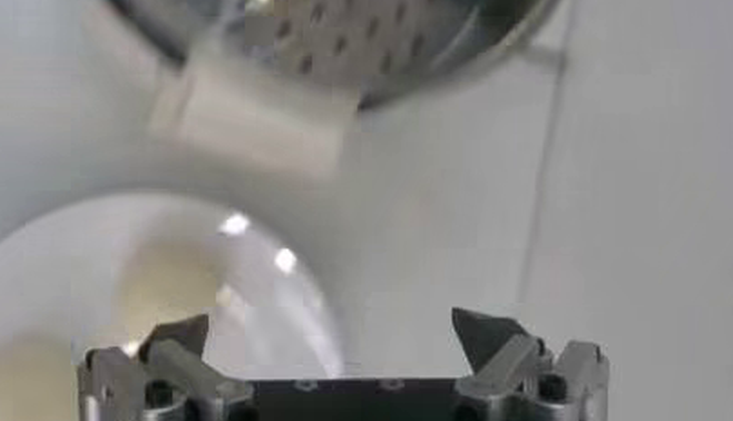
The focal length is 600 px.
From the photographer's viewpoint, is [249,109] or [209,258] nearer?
[249,109]

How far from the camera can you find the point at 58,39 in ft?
1.321

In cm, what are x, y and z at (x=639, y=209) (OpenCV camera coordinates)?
(28.8, -0.2, 66.5)

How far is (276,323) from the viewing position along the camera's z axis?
0.471 meters

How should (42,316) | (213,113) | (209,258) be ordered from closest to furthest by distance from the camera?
(213,113)
(42,316)
(209,258)

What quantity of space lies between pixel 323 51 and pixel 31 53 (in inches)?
8.59

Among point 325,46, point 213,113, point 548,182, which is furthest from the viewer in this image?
point 548,182

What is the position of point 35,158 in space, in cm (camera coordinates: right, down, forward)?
(-23.3, -3.6, 39.7)

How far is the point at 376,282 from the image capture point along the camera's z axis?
0.526 m

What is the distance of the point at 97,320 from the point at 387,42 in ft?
0.910

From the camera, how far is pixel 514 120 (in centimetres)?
59.2

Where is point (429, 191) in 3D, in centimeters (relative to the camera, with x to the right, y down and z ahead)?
(5.5, -1.8, 54.9)

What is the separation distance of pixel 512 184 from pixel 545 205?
0.144 feet

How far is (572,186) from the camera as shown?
24.54 inches

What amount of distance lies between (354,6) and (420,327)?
304mm

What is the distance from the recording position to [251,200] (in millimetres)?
472

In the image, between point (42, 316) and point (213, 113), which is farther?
point (42, 316)

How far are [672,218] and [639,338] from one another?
0.136 meters

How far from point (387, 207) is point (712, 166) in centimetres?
41.8

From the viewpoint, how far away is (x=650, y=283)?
0.673m

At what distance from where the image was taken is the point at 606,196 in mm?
644

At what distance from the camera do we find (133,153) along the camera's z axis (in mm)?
429

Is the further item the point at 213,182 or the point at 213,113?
the point at 213,182
